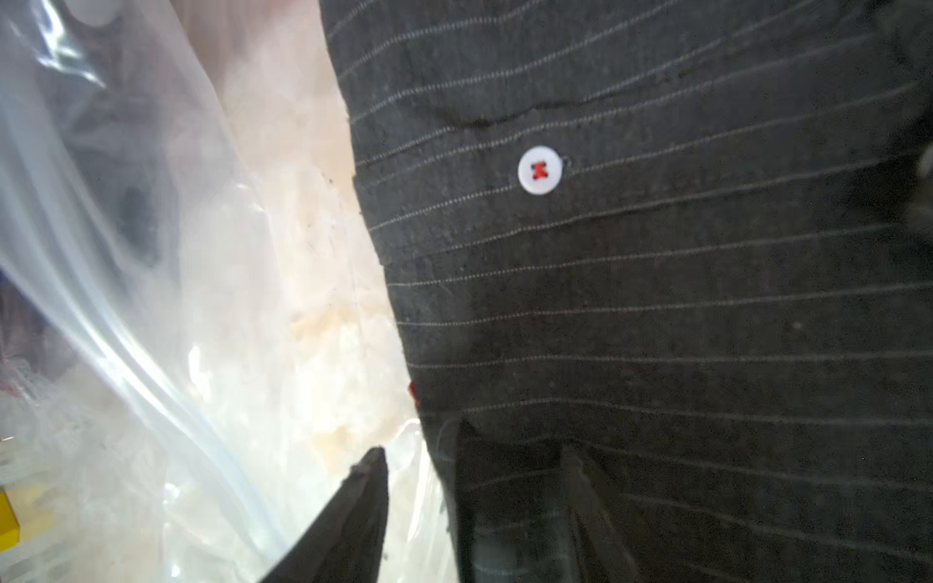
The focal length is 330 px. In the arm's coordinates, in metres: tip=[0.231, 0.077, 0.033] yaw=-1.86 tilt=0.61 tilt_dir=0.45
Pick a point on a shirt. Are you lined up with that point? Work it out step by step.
Shirt: at (655, 277)
Spot straight below the gripper: (497, 440)
Gap right in the picture ≈ 0.048 m
Gap up in the picture ≈ 0.054 m
Picture right, in the arm's axes = (cos(yaw), sin(yaw)) = (cos(-1.86), sin(-1.86)) = (-0.285, -0.958)
Picture up, in the arm's axes = (-sin(yaw), cos(yaw)) = (0.958, -0.285)
Move = gap right * picture right + gap up * picture up = 0.048 * (-0.285, -0.958) + 0.054 * (0.958, -0.285) = (0.038, -0.061) m
Goal = tip + move = (0.231, 0.077) + (0.038, -0.061) = (0.269, 0.016) m
Distance to move = sqrt(0.038^2 + (-0.061)^2) = 0.072 m
Lined up (within 0.02 m)? 0.072 >= 0.02, so no
